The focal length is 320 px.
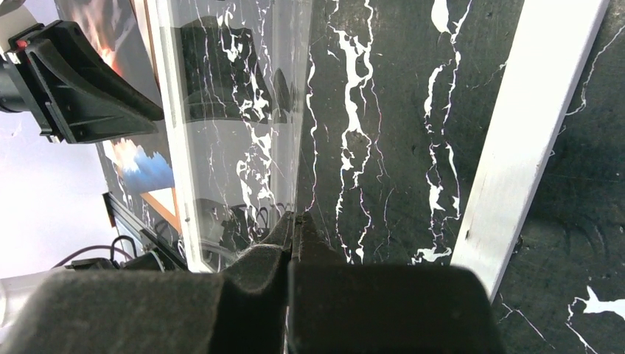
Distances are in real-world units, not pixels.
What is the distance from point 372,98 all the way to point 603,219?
0.126 meters

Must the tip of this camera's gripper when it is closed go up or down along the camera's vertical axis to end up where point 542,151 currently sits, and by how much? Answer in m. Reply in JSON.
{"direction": "up", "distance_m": 0.029}

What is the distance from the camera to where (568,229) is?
145 millimetres

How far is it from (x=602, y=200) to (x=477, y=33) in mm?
90

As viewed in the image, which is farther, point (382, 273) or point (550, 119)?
point (550, 119)

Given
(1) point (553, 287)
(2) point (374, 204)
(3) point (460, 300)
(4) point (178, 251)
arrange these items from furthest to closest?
(4) point (178, 251), (2) point (374, 204), (1) point (553, 287), (3) point (460, 300)

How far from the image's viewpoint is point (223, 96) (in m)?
0.306

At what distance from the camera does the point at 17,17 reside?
278mm

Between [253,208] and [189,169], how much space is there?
10.2 cm

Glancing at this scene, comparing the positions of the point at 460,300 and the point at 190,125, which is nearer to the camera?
the point at 460,300

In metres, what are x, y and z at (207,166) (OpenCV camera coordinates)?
(-0.122, -0.016, 0.369)

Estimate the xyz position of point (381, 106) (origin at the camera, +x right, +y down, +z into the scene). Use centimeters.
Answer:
(4.1, -4.5, 19.3)

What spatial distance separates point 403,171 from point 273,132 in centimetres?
12.0

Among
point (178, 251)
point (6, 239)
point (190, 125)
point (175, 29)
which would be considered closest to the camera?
point (175, 29)

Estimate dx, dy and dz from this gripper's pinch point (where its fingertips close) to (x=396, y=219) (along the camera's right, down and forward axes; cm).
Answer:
(6.2, 0.8, 6.1)

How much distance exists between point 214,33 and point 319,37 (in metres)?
0.126

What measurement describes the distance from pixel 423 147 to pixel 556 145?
0.062 metres

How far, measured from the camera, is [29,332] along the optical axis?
0.096 ft

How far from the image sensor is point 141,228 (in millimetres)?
655

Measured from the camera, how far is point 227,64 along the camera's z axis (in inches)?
11.31

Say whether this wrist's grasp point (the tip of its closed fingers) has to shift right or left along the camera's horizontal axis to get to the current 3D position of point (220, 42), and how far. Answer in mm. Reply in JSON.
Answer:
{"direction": "left", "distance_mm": 75}

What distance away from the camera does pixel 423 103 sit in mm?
175

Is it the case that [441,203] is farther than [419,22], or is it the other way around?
[441,203]

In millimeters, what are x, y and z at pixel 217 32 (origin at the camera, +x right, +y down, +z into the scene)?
(-86, -132, 283)

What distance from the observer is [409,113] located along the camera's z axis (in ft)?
0.598

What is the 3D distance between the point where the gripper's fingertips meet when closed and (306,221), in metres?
0.021

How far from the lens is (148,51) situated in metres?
0.383
